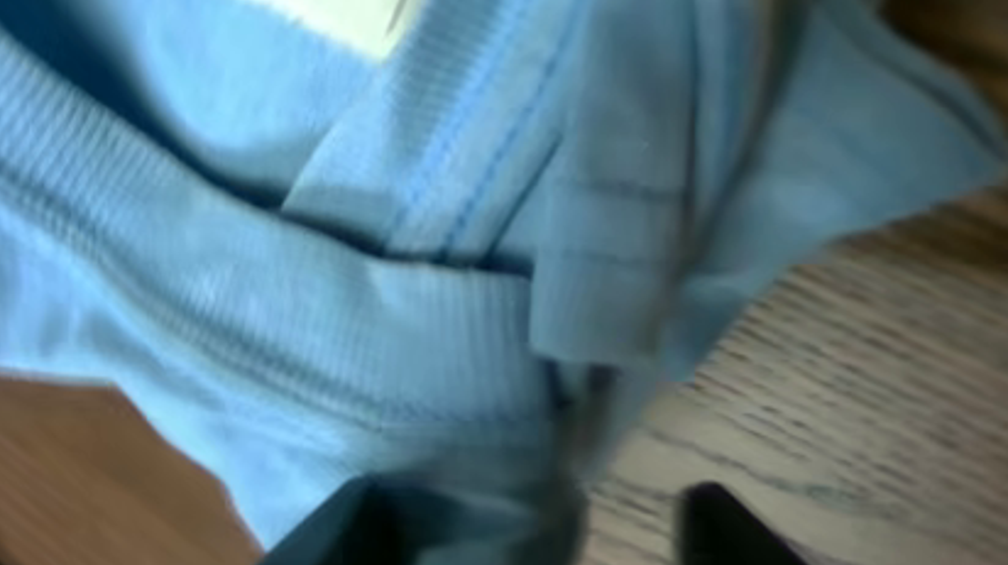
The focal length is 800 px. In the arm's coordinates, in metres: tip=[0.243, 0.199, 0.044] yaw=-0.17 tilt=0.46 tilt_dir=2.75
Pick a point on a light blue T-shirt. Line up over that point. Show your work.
Light blue T-shirt: at (436, 336)
Where the gripper would land: (529, 522)
Gap right in the picture ≈ -0.010 m
Gap up in the picture ≈ 0.024 m
Picture right, in the arm's axes = (cos(yaw), sin(yaw)) = (cos(-0.17), sin(-0.17)) = (0.986, -0.169)
Picture up, in the arm's axes = (-sin(yaw), cos(yaw)) = (0.169, 0.986)
Move = gap right × picture right + gap up × picture up = -0.010 × (0.986, -0.169) + 0.024 × (0.169, 0.986) = (-0.006, 0.025) m
Goal = tip + move = (0.243, 0.199) + (-0.006, 0.025) = (0.237, 0.224) m
Distance to move = √((-0.006)² + 0.025²) = 0.026 m
Already lined up (within 0.02 m)? 0.026 ≥ 0.02, so no
